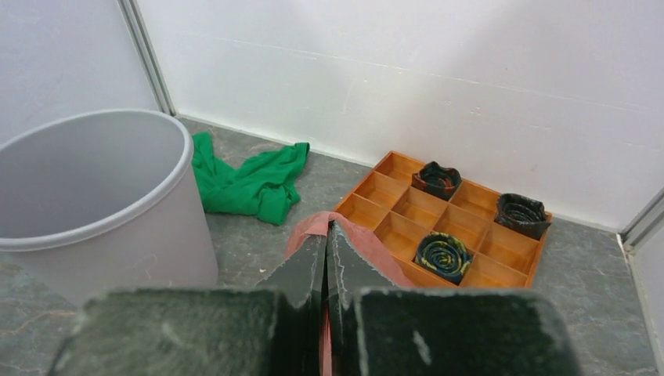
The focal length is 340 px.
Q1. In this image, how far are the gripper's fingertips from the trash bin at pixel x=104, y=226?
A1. 27.7 centimeters

